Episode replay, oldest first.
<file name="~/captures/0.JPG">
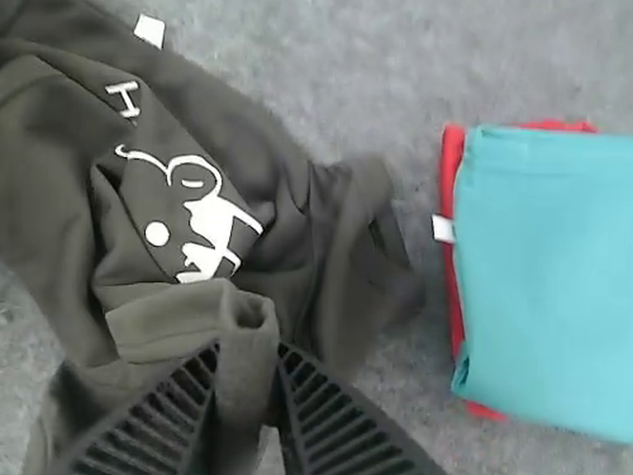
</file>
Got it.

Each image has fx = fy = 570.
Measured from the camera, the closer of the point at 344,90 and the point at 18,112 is the point at 18,112.
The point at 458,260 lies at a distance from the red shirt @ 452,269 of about 1.8 cm.
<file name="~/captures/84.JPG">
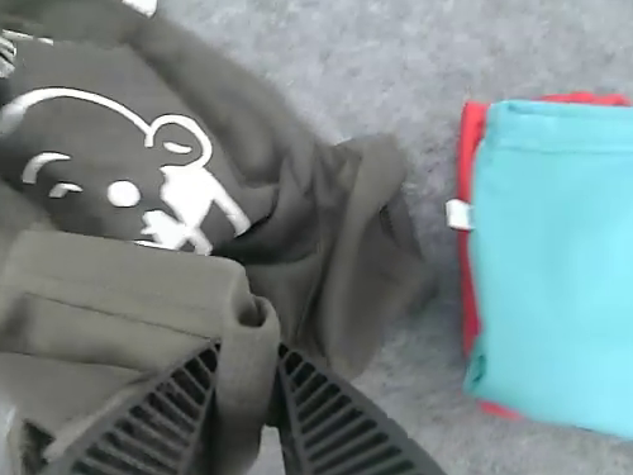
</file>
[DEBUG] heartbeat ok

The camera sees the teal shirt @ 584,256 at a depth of 28.9 cm.
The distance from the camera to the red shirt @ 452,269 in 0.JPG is 32.4 cm.
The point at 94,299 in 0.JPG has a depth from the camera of 25.1 cm.
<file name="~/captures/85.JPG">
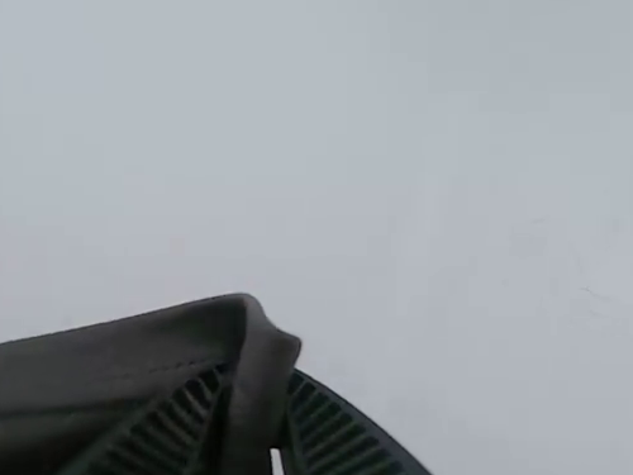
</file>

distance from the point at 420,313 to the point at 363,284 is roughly 5.5 cm
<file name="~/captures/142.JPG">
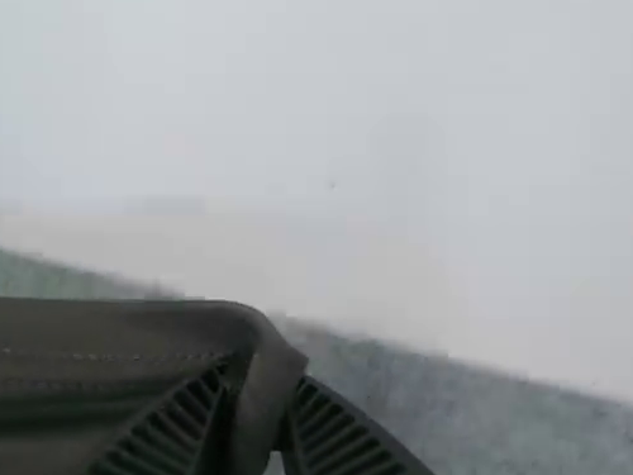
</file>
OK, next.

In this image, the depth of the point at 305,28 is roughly 23.9 cm.
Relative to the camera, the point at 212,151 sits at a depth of 28.7 cm.
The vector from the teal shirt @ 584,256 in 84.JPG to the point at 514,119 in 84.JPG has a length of 7.6 cm.
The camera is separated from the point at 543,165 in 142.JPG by 28.8 cm.
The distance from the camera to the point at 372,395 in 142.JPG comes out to 34.2 cm.
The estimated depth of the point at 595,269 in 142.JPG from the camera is 34.6 cm.
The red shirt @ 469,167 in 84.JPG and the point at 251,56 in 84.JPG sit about 12.9 cm from each other.
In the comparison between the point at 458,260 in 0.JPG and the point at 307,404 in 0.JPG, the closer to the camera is the point at 307,404 in 0.JPG.
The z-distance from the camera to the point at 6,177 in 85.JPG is 49.3 cm.
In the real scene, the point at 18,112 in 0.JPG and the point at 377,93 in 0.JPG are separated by 19.9 cm, point to point.
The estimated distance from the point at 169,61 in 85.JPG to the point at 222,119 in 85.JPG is 6.9 cm.
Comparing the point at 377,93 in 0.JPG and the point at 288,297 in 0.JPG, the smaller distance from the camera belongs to the point at 288,297 in 0.JPG.
